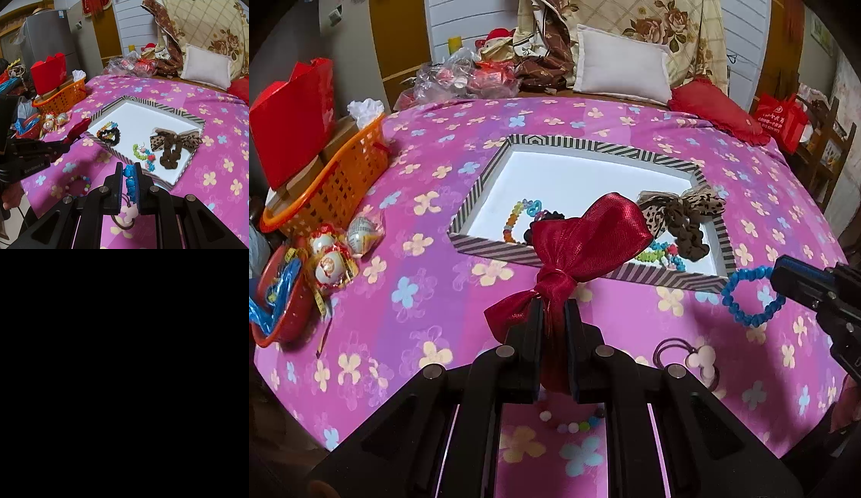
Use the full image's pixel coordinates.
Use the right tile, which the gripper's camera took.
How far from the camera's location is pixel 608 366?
0.07m

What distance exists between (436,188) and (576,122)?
341mm

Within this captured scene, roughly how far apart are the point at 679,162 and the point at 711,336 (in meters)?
0.28

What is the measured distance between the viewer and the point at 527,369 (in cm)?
7.4

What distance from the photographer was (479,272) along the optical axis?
251mm

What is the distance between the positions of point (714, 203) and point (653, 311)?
6.60 inches

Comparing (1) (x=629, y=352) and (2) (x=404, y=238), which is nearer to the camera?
(1) (x=629, y=352)

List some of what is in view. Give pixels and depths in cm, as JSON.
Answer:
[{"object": "red ribbon bow", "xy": [593, 237], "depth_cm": 12.2}]

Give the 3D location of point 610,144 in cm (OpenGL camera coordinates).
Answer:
(9.4, 17.0, -34.5)

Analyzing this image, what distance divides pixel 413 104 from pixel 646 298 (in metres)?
0.94

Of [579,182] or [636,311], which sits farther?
[579,182]

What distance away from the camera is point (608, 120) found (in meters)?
0.49

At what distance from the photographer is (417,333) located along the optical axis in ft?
0.67

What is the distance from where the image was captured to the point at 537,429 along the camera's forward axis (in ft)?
0.52

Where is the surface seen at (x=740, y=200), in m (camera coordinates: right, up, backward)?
(0.362, 0.097, -0.340)

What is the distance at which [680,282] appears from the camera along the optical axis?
0.731 feet

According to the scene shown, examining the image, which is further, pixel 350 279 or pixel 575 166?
pixel 575 166

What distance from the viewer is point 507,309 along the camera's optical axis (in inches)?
5.21
